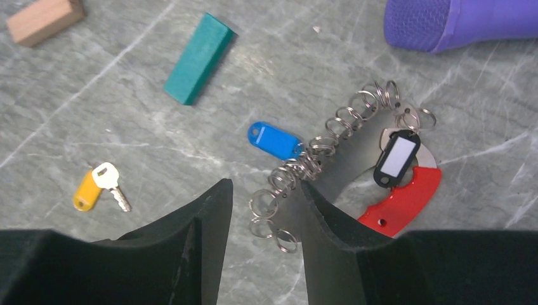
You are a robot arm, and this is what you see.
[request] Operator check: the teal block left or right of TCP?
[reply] To reach the teal block, the hand has to go left.
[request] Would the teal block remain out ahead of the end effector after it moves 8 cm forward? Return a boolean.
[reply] True
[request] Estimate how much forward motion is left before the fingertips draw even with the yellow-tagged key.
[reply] Measured along the approach axis, the fingertips are short of the yellow-tagged key by 6.2 cm.
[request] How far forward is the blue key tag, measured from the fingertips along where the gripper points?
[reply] The blue key tag lies ahead of the gripper tips, along the gripper axis, by 7.5 cm.
